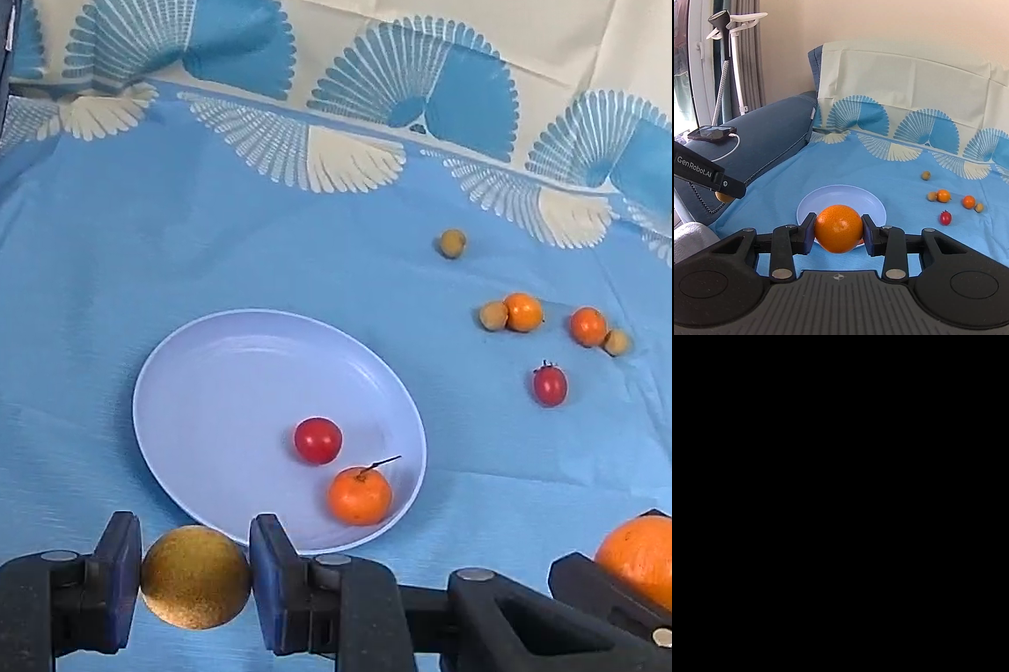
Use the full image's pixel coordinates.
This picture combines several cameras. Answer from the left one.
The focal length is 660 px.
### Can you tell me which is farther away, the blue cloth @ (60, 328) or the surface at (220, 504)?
That would be the blue cloth @ (60, 328).

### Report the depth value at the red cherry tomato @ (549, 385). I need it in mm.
It's about 541 millimetres away.

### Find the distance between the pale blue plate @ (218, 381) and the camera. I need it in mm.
Around 448 millimetres.

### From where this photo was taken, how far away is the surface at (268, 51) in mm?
I'd estimate 690 millimetres.

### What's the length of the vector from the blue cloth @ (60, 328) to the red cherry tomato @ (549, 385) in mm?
roughly 398 millimetres

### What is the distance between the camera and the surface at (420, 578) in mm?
It's roughly 392 millimetres from the lens.

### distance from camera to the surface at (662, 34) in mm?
I'd say 753 millimetres.

